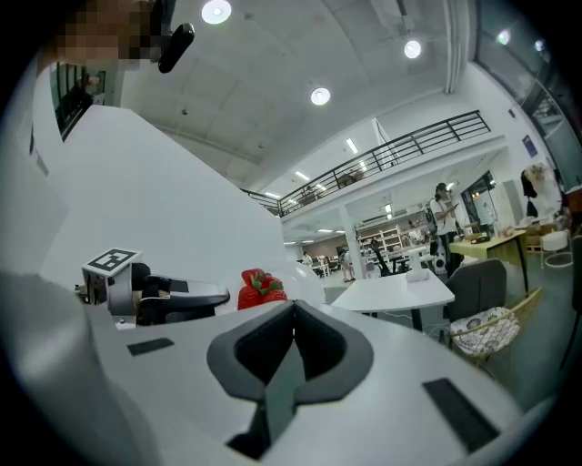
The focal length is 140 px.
- Which sits further from the lens, point column 295, row 112 or point column 201, row 148?
- point column 201, row 148
- In this picture, how far from the camera is point column 329, row 206? Round it.
- 4.4 metres
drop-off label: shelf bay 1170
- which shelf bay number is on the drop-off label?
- the label says shelf bay 1170.
- The table @ column 400, row 292 is it farther from camera than point column 315, row 153? True or false?
- false
- Need the closer of point column 393, row 183 and point column 317, row 145 to the camera.
- point column 393, row 183
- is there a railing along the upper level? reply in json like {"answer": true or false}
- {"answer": true}
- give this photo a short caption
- gripper over a white table in a bright workspace
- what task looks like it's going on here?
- it looks like a gripper is being lined up to pick up something on the white table.
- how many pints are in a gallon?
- 8 pints
